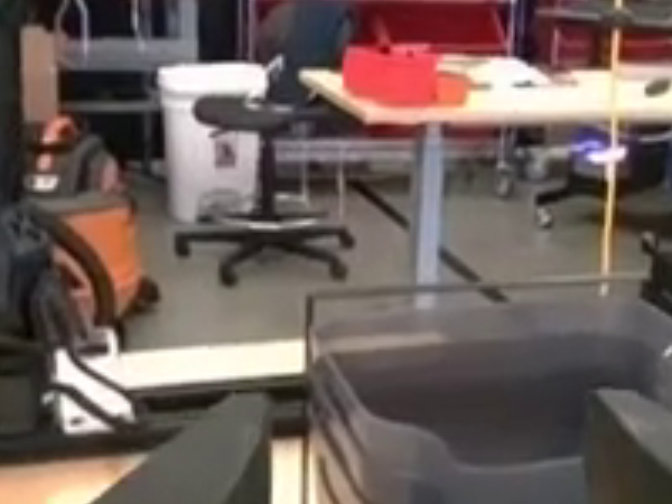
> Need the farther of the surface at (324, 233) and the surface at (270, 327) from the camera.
The surface at (324, 233)
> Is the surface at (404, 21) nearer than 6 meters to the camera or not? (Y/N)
Y
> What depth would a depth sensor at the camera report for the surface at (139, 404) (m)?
Approximately 0.75 meters
